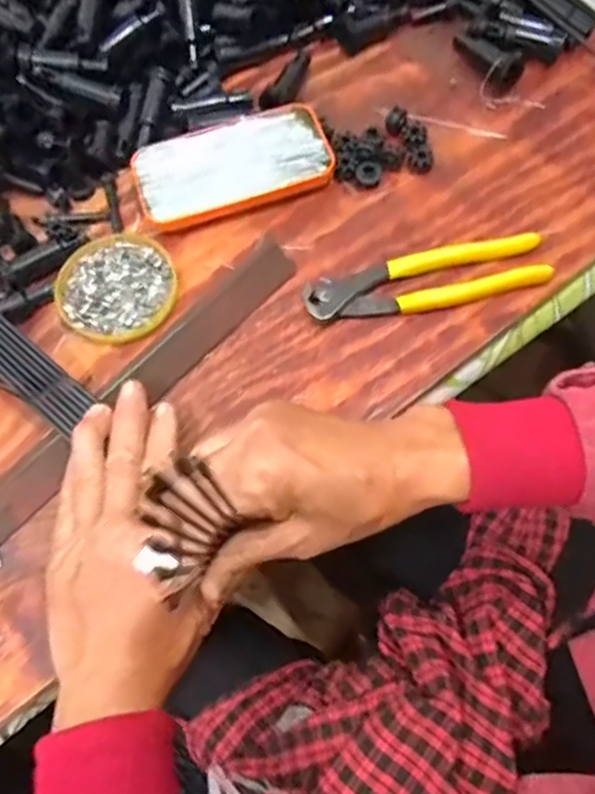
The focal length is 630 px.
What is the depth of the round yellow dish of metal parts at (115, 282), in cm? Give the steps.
Opposite edges: (53, 287), (178, 287)
True size parallel to the image plane ≈ 8.8 cm
Size in the image = 178 − 53 = 125 px
Depth = focal length × true size ÷ size in the image = 630 × 8.8 ÷ 125 = 44.4 cm
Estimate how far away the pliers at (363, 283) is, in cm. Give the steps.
Opposite edges: (304, 294), (538, 246)
True size parallel to the image plane ≈ 16.4 cm
Size in the image = √((538 − 304)² + (294 − 246)²) = 239 px
Depth = focal length × true size ÷ size in the image = 630 × 16.4 ÷ 239 = 43.2 cm
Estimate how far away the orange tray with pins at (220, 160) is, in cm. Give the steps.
Opposite edges: (138, 194), (326, 139)
True size parallel to the image plane ≈ 14.8 cm
Size in the image = √((326 − 138)² + (194 − 139)²) = 196 px
Depth = focal length × true size ÷ size in the image = 630 × 14.8 ÷ 196 = 47.6 cm
